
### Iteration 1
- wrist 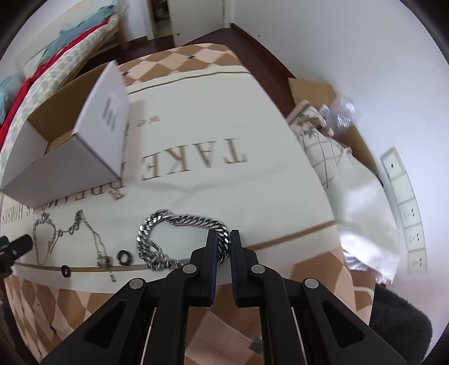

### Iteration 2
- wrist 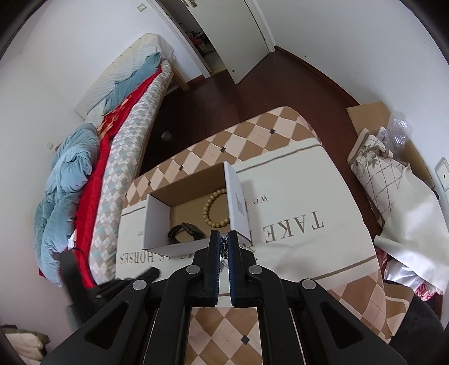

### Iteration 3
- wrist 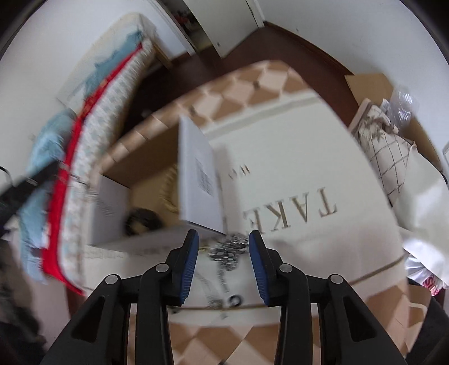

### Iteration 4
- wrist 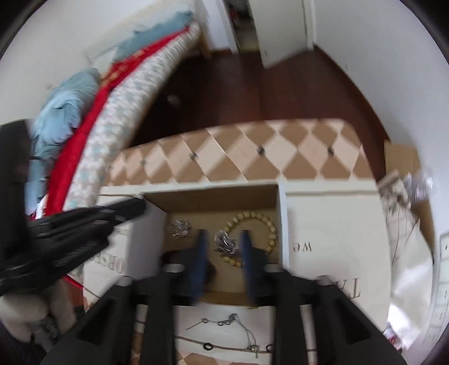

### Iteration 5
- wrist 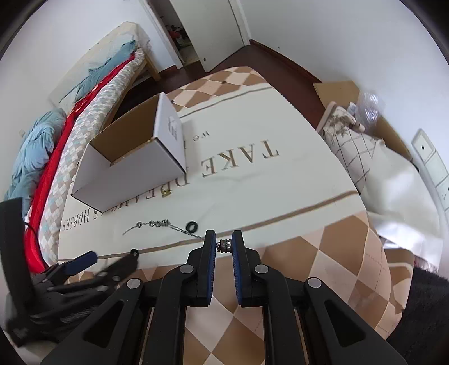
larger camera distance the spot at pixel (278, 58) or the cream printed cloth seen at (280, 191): spot at pixel (278, 58)
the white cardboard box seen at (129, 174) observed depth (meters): 0.192
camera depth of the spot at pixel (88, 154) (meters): 0.243
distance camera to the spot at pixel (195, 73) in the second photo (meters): 1.737
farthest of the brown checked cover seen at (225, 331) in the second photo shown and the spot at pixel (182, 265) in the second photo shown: spot at pixel (182, 265) in the second photo shown
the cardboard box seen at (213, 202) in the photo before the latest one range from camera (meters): 0.221
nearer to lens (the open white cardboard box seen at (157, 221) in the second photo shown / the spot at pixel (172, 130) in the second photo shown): open white cardboard box seen at (157, 221) in the second photo shown
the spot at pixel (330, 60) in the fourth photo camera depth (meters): 1.008
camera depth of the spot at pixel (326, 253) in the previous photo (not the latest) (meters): 0.187
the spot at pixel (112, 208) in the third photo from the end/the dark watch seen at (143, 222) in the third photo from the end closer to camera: dark watch seen at (143, 222) in the third photo from the end
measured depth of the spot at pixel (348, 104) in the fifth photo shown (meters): 0.481
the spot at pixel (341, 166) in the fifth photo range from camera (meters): 0.165
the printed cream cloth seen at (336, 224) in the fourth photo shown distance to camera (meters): 0.198
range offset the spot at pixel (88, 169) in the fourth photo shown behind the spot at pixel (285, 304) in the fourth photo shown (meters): 0.344
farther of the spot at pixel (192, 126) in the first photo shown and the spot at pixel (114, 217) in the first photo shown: spot at pixel (192, 126) in the first photo shown
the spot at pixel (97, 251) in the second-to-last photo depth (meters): 0.083
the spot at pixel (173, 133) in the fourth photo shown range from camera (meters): 1.043
